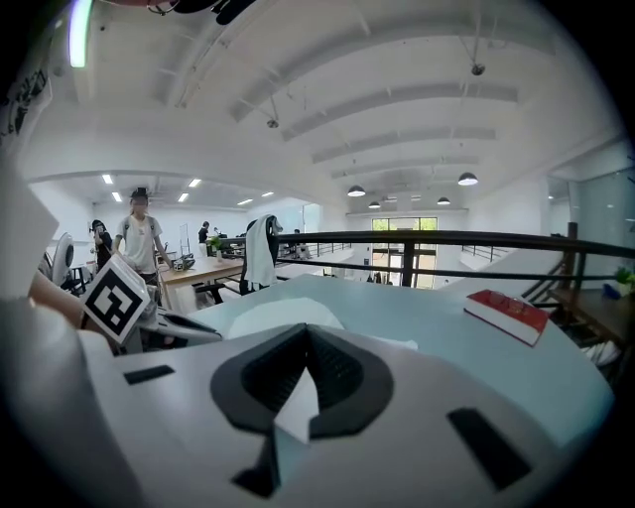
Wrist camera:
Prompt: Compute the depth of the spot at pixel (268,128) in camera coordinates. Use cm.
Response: 282cm

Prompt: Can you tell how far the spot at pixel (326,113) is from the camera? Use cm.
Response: 261cm

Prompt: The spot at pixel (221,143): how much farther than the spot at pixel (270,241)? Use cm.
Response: 142cm

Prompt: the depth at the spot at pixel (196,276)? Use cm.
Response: 101cm

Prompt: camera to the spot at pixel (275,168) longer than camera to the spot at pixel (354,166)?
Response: no

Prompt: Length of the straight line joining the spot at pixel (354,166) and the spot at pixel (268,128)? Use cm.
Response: 310cm

